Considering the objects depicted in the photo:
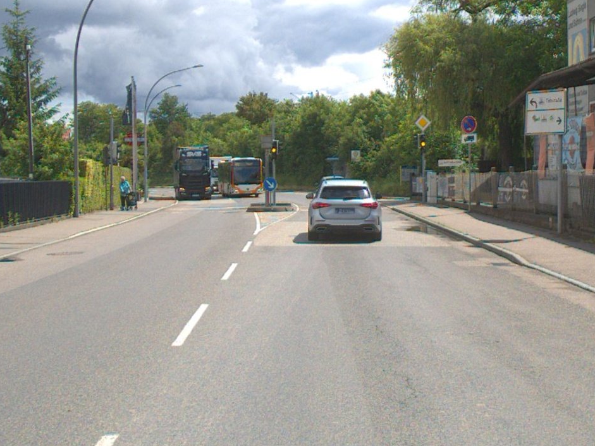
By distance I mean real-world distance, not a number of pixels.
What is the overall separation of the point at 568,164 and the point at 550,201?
2492 mm

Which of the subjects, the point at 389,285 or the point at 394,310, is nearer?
the point at 394,310

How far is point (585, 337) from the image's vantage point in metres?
10.2

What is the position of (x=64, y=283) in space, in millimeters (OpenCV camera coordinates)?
(-3579, 883, 15965)

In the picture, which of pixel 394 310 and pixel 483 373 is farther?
pixel 394 310

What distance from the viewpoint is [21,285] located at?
52.8 ft

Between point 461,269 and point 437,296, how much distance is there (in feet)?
14.2

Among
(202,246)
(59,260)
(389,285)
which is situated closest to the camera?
(389,285)

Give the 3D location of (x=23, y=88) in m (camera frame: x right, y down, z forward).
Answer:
(-12.66, -5.94, 47.50)

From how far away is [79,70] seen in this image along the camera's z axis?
131 ft

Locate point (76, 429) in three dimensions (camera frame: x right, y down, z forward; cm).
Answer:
(-136, 122, 646)

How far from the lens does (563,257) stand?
18864 mm

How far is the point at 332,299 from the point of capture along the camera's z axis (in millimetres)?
13514

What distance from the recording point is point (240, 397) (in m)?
7.22

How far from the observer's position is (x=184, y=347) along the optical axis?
9536 mm

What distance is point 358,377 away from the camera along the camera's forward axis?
8.00 m

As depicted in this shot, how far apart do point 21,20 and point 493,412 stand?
44251mm

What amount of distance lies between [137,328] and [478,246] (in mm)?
13987

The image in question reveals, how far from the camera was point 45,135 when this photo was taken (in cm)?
4068

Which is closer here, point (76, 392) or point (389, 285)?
point (76, 392)

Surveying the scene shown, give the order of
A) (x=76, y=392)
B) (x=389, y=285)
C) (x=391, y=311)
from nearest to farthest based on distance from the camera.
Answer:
(x=76, y=392), (x=391, y=311), (x=389, y=285)

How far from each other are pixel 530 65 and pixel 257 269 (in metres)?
37.6

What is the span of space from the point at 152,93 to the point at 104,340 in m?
59.3
